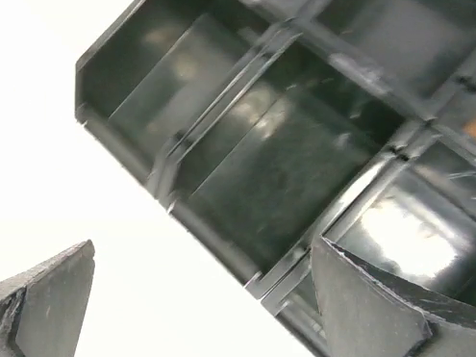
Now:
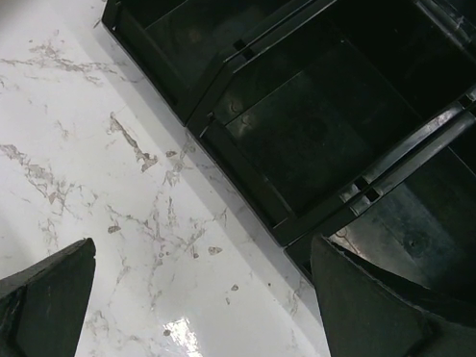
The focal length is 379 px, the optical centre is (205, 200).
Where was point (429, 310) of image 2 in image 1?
on the gripper
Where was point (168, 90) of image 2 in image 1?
[135, 175]
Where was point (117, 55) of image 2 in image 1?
[92, 143]
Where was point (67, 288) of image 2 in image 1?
on the gripper
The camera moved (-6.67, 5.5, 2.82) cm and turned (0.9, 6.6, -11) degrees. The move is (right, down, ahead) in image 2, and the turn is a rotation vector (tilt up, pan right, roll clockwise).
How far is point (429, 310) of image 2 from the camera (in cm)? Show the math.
Same point in image 1: it moves with the camera, so can't triangulate
Depth ≈ 7.7 cm
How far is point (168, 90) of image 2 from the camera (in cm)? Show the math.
Same point in image 1: (135, 175)
Lens distortion: small
Corrected for the turn = (135, 175) rotated by (-0.9, -6.6, 11) degrees = (95, 163)
Disparity in x = 95 − 168 = -73 px
Pixels from centre = 95 − 205 = -110 px
Depth = (focal length × move right − pixels from centre × move ahead) ÷ disparity = (379 × (-6.67) − (-110) × 2.82) ÷ (-73) = (-2527.93 − (-310.2)) ÷ (-73) = -2217.73 ÷ (-73) = 30.4 cm
